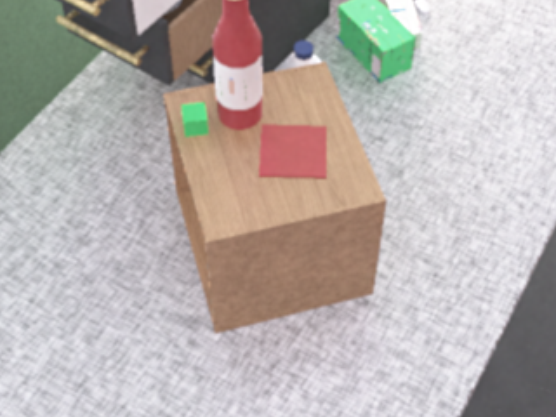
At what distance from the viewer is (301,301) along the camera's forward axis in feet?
4.521

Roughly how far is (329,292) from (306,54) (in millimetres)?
374

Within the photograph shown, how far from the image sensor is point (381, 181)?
1539 millimetres

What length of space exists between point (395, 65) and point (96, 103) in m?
0.498

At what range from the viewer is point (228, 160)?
1279mm

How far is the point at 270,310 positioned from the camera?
1.373m

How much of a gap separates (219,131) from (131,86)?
1.319 feet

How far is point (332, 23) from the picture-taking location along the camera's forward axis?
175.0cm

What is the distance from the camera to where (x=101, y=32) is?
1460 mm

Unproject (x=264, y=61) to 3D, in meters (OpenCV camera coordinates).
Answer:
(-0.021, -0.242, 1.632)

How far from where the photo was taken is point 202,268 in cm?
143.9

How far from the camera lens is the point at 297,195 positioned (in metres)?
1.246

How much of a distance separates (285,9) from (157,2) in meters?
0.337

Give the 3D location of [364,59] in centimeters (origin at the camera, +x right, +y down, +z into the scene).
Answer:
(14.6, -25.1, 167.3)
